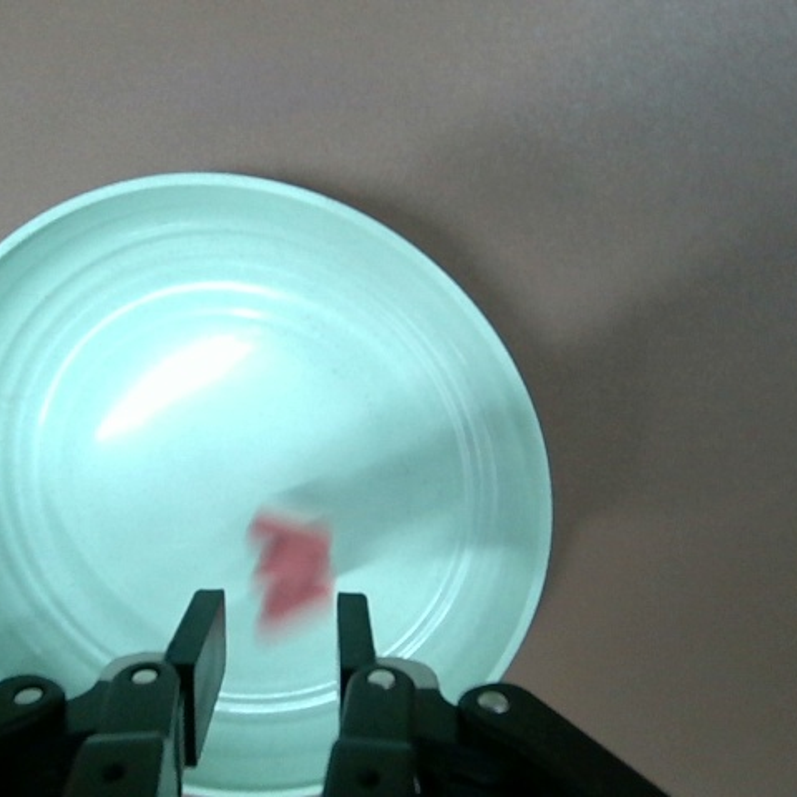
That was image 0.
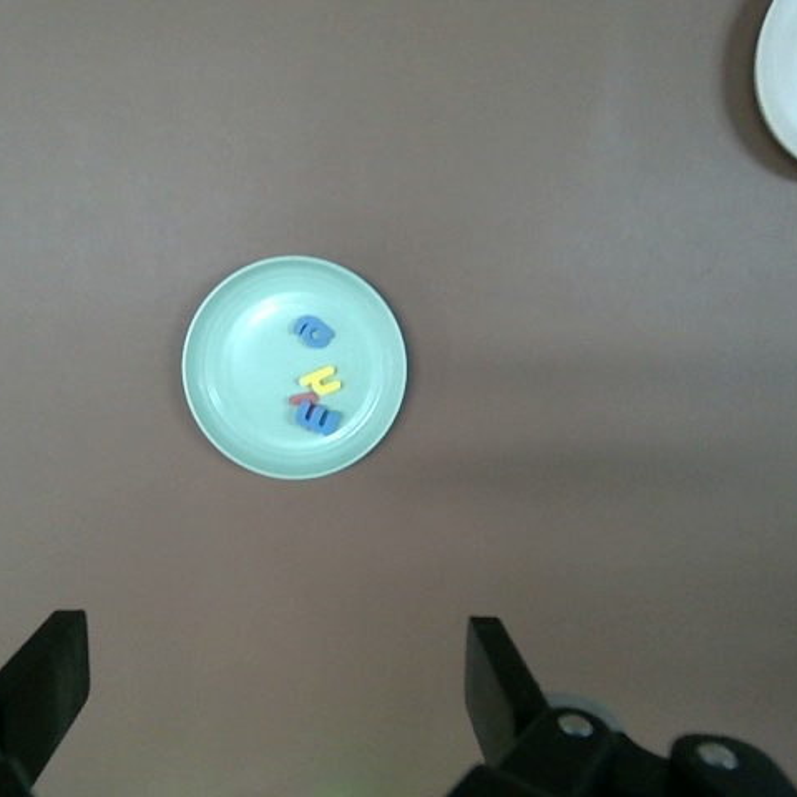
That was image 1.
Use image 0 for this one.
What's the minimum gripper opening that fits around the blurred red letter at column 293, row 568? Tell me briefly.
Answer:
Something like 26 mm.
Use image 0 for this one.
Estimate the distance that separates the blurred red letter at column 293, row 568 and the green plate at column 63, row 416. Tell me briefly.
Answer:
Around 92 mm.
